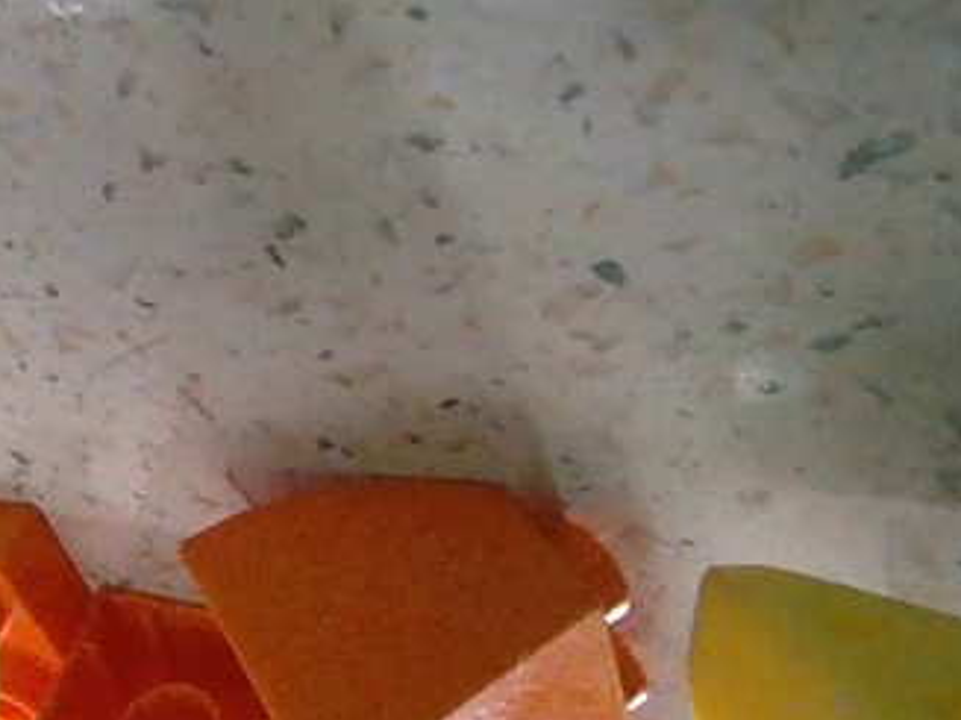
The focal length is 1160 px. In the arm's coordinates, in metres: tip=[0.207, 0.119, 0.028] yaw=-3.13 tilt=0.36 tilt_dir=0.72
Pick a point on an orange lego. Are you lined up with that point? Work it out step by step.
Orange lego: pixel (418, 633)
Going straight down, the gripper lands at: (398, 425)
Gap right in the picture ≈ 0.006 m
Gap up in the picture ≈ -0.008 m
Picture right, in the arm's axes = (cos(yaw), sin(yaw)) = (cos(-3.13), sin(-3.13)) = (-1.000, -0.012)
Picture up, in the arm's axes = (-sin(yaw), cos(yaw)) = (0.012, -1.000)
Move = gap right × picture right + gap up × picture up = 0.006 × (-1.000, -0.012) + (-0.008) × (0.012, -1.000) = (-0.006, 0.008) m
Goal = tip + move = (0.207, 0.119) + (-0.006, 0.008) = (0.201, 0.127) m
Length of the move = √((-0.006)² + 0.008²) = 0.010 m
Lined up (within 0.02 m)? 0.010 < 0.02, so yes
